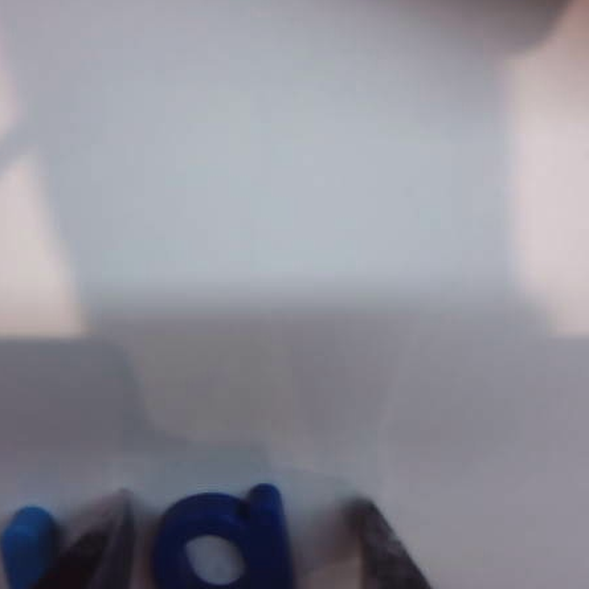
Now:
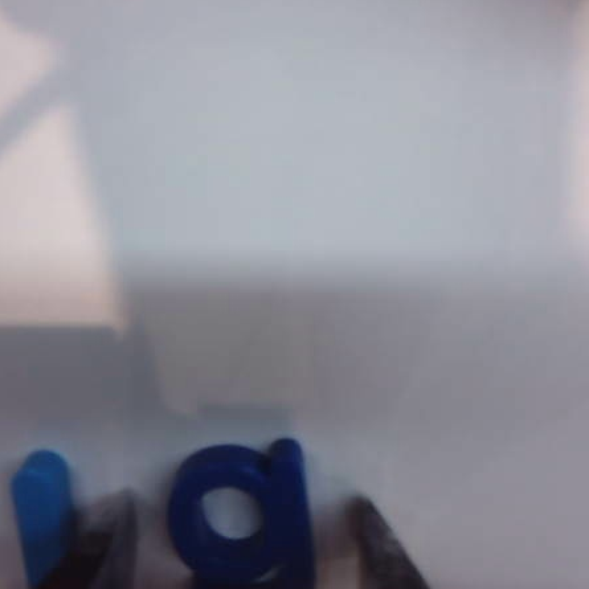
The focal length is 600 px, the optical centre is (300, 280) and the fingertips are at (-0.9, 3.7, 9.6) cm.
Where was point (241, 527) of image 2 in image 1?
[224, 573]
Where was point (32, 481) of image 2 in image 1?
[20, 536]
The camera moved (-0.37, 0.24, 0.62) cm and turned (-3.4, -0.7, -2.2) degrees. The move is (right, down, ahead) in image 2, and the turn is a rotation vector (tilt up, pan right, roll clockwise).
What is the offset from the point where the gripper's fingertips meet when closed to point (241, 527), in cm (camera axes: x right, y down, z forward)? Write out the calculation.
Match in image 1: (224, 573)
Lens distortion: small
With the camera's turn undone = (224, 573) rotated by (3.4, 0.7, 2.2) degrees = (223, 527)
Disparity in x = 223 - 241 = -18 px
Pixels from centre = 223 - 300 = -77 px
Depth = (focal length * move right - pixels from centre * move ahead) / disparity = (600 * (-0.37) - (-77) * 0.62) / (-18) = (-222 - (-47.74)) / (-18) = -174.26 / (-18) = 9.7 cm
Right of the camera = (x - centre x) * depth / focal length = (241 - 300) * 9.7 / 600 = -1.0 cm
Down from the camera = (y - centre y) * depth / focal length = (527 - 280) * 9.7 / 600 = 4.0 cm
Offset = (right, down, depth) - fingertips = (-1.0, 4.0, 9.7) - (-0.9, 3.7, 9.6) = (-0.1, 0.3, 0.1) cm
Is that point where the fingertips would close? yes
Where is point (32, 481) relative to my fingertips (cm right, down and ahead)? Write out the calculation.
Match in image 1: (20, 536)
Lens distortion: small
With the camera's turn undone = (20, 536) rotated by (3.4, 0.7, 2.2) degrees = (26, 483)
Disparity in x = 26 - 32 = -6 px, too small to triangulate
Depth: about 9.2 cm
Right of the camera = (x - centre x) * depth / focal length = (32 - 300) * 9.2 / 600 = -4.1 cm
Down from the camera = (y - centre y) * depth / focal length = (481 - 280) * 9.2 / 600 = 3.1 cm
Offset = (right, down, depth) - fingertips = (-4.1, 3.1, 9.2) - (-0.9, 3.7, 9.6) = (-3.2, -0.6, -0.4) cm
Is that point where the fingertips would close? maybe
